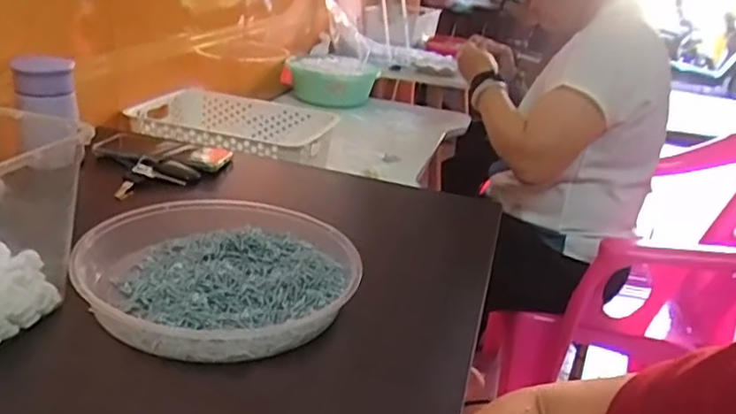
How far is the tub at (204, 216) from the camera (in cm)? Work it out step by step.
Opposite edges: (68, 269), (364, 269)
True size ~ 25.6 cm
Size in the image = 364 - 68 = 296 px
Focal length ~ 650 px
Distance from the camera = focal length * true size / size in the image = 650 * 25.6 / 296 = 56.2 cm
